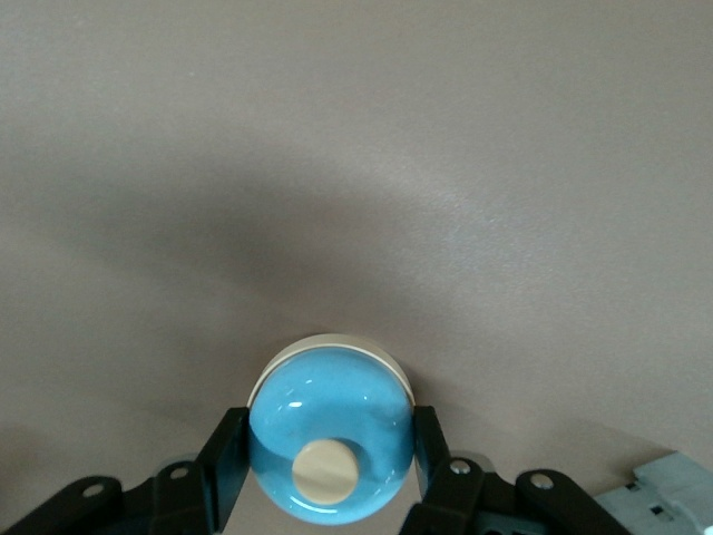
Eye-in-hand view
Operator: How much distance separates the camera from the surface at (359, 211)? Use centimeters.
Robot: 15.9 cm
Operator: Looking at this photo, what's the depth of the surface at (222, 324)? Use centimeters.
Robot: 16.3 cm
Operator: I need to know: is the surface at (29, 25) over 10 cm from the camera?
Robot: Yes
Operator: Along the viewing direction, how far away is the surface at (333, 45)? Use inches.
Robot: 6.0 in
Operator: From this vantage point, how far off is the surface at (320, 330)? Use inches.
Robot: 6.4 in
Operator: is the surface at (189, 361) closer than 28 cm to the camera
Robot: Yes
